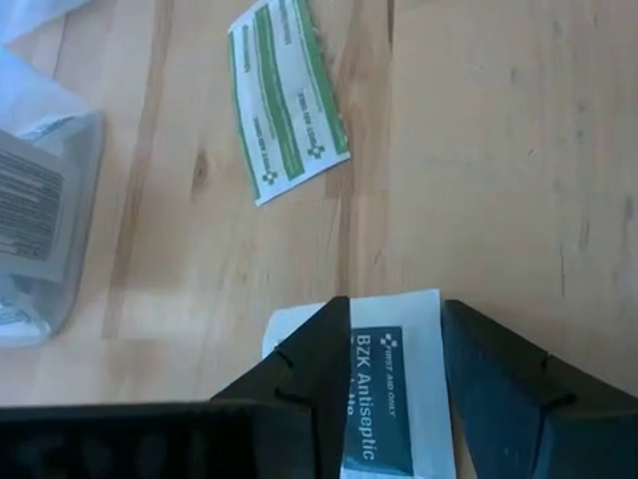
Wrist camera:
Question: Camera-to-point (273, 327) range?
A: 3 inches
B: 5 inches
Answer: B

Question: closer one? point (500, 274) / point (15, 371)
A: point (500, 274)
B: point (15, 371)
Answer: A

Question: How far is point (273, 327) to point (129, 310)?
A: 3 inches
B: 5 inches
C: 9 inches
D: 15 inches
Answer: A

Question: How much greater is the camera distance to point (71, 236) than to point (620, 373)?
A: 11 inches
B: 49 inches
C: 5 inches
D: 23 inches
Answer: C

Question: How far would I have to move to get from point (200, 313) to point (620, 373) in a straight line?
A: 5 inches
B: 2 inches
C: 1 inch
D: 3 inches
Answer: A

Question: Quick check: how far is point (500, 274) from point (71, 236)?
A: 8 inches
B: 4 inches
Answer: A

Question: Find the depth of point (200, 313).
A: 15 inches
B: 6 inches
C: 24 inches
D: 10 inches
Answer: B

